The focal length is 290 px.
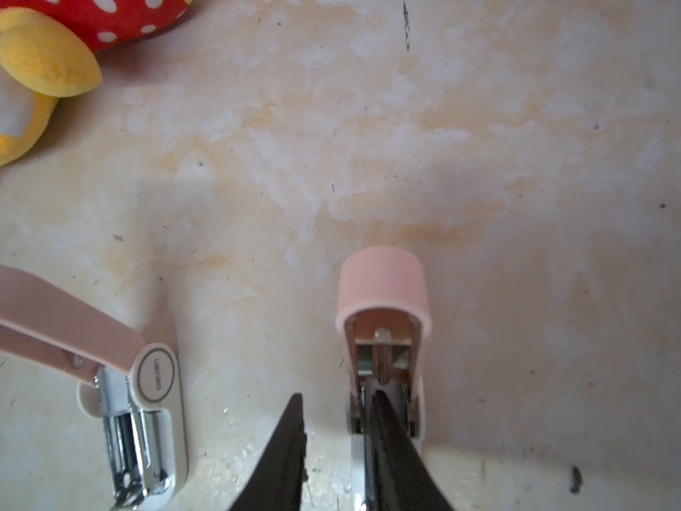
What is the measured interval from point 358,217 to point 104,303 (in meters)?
0.14

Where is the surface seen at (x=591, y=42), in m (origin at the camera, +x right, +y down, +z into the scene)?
(0.112, -0.089, 0.127)

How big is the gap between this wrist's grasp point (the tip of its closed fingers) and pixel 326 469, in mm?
47

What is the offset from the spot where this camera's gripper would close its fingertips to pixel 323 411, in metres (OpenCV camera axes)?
(-0.005, 0.015, 0.031)

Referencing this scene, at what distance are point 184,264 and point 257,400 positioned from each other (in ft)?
0.24

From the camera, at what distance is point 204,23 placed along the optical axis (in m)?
0.16

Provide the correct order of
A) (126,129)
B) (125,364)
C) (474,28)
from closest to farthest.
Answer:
(125,364) → (474,28) → (126,129)

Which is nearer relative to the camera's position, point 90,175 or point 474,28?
point 474,28

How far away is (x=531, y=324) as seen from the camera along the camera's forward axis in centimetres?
11.9

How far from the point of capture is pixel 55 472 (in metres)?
0.14

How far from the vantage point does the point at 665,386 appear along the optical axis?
0.11 meters

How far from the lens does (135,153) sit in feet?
0.51

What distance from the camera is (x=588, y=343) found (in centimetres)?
11.5

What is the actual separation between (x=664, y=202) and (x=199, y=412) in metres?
0.22

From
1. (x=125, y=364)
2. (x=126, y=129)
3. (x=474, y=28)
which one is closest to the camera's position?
(x=125, y=364)

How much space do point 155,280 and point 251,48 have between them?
0.12 metres

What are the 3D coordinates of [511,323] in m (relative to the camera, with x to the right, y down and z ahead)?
(0.071, 0.026, 0.120)

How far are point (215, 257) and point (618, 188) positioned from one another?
7.11 inches

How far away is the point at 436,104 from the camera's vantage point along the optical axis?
0.13 m

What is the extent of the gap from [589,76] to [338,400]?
0.17m

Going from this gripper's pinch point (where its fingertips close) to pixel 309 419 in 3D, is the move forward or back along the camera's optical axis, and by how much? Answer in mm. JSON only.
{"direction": "forward", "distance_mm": 32}

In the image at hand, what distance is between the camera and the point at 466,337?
4.79 inches

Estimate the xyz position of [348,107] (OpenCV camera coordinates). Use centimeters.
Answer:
(0.4, -6.9, 14.0)

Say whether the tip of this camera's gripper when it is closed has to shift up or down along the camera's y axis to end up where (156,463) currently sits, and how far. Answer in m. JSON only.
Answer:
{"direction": "down", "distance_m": 0.035}

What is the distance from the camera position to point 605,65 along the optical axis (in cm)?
12.5

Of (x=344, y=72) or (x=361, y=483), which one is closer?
(x=361, y=483)
